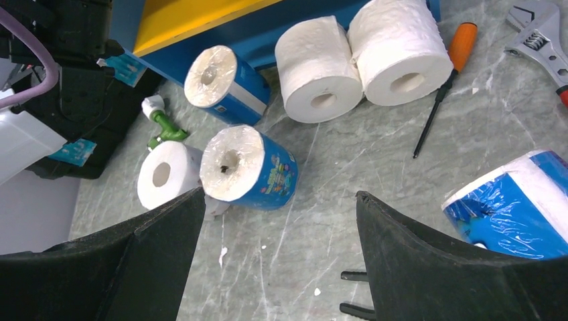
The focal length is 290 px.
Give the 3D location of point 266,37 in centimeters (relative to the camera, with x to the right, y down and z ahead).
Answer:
(-4.5, -23.7, 56.2)

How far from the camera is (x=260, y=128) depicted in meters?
0.521

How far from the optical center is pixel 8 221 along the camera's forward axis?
67.7cm

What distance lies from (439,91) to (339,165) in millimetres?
165

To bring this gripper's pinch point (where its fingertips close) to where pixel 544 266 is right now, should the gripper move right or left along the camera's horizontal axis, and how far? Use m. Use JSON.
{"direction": "right", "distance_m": 0.042}

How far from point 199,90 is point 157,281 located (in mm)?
413

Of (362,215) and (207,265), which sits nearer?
(362,215)

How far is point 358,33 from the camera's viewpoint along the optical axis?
37.0cm

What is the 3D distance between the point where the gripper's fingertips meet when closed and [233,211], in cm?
37.0

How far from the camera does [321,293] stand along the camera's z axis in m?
0.392

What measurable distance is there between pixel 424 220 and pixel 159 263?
33.4 cm

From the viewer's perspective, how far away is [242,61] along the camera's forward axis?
46.6 cm

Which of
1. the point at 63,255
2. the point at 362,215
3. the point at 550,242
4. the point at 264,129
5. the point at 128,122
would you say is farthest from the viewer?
the point at 128,122

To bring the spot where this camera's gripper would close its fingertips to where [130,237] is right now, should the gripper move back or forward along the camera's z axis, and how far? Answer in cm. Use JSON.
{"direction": "back", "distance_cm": 6.5}

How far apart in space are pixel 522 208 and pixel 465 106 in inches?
7.12

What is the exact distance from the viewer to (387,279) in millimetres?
99

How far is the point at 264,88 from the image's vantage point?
0.510m

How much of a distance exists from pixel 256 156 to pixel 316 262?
171mm

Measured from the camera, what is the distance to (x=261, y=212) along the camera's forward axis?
0.473 m

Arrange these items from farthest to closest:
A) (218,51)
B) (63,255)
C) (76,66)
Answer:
(218,51) > (76,66) > (63,255)

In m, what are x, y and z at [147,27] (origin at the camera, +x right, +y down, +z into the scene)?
(-0.262, -0.243, 0.529)

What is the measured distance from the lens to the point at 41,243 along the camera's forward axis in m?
0.723

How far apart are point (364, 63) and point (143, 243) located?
33.3 centimetres

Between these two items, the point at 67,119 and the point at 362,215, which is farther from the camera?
the point at 67,119

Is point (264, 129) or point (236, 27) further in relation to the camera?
point (236, 27)

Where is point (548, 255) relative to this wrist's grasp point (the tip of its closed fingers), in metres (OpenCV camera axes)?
(0.198, 0.052, 0.063)

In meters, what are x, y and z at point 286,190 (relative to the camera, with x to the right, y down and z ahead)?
(-0.004, 0.046, 0.433)
